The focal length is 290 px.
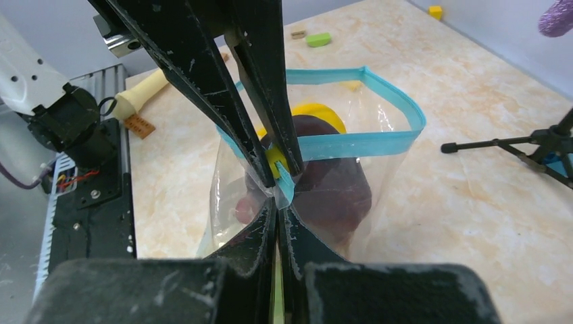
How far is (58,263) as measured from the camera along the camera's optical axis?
15.61 inches

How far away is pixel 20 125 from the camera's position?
604 mm

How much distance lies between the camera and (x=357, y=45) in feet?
2.075

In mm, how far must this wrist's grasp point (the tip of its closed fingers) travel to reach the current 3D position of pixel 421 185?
324

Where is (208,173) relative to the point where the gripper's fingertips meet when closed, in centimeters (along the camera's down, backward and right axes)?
(-0.5, -32.0, -12.2)

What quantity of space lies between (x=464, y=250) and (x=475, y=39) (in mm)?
503

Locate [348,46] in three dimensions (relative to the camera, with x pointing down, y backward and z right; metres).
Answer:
(-0.255, -0.634, 0.134)

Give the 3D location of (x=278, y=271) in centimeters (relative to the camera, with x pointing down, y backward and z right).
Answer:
(3.9, -10.6, -0.3)

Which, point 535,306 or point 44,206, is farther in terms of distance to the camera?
point 44,206

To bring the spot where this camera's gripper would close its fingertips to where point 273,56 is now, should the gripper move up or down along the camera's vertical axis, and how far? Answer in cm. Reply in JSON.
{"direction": "up", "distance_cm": 5.8}

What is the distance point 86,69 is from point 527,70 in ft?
3.084

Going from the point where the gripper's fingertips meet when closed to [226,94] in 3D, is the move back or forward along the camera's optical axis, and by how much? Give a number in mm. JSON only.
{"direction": "back", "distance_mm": 46}

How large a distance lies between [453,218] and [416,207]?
46 mm

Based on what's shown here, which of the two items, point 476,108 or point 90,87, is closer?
point 476,108

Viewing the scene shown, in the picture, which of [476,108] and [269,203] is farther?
[476,108]

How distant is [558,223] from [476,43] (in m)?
0.430

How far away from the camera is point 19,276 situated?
397 mm

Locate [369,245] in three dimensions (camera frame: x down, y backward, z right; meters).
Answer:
(0.103, -0.368, 0.105)

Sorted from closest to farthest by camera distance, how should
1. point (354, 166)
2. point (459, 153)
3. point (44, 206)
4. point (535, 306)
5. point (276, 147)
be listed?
point (276, 147) → point (354, 166) → point (535, 306) → point (459, 153) → point (44, 206)

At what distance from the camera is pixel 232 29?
108 millimetres

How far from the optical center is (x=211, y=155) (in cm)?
49.4

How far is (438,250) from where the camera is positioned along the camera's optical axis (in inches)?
13.90

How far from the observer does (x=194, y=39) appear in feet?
0.293

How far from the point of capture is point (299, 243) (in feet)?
0.289

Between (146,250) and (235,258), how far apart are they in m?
0.384

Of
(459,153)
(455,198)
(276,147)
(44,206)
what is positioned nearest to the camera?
(276,147)

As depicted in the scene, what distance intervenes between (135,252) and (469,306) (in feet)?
1.480
